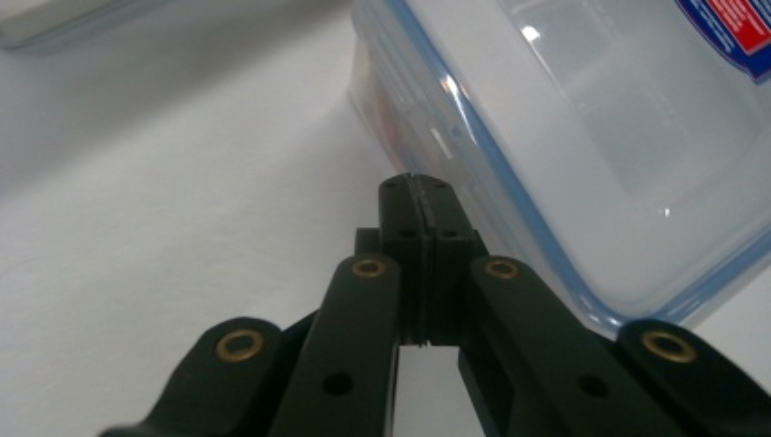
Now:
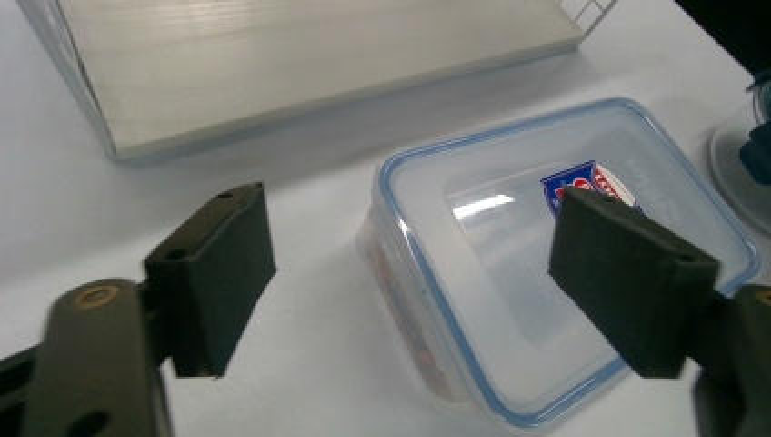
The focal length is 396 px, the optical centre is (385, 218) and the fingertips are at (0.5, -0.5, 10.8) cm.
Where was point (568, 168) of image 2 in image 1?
out of view
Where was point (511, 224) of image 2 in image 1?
[609, 24]
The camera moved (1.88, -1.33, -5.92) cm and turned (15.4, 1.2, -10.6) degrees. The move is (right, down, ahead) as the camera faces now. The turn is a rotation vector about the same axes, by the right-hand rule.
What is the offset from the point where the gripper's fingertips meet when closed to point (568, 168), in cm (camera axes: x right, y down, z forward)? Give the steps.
Same point in image 1: out of view, so can't triangulate
Depth: about 20.0 cm
Right of the camera = (x - centre x) * depth / focal length = (568 - 385) * 20.0 / 396 = 9.2 cm
Down from the camera = (y - centre y) * depth / focal length = (168 - 218) * 20.0 / 396 = -2.5 cm
From the fingertips = (right, down, depth) - fingertips = (9.2, -2.5, 20.0) - (0.5, -0.5, 10.8) = (8.7, -2.0, 9.2) cm
Would closing now pinch that exact spot? no
